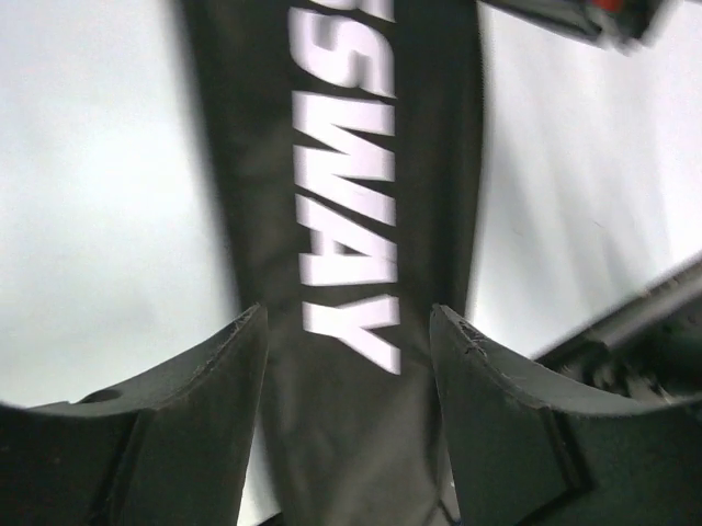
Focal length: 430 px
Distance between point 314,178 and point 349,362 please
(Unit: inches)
approx. 4.6 in
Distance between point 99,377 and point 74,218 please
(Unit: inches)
approx. 3.2 in
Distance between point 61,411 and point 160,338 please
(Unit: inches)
approx. 6.8 in
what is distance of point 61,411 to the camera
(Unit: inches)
approx. 2.5 in
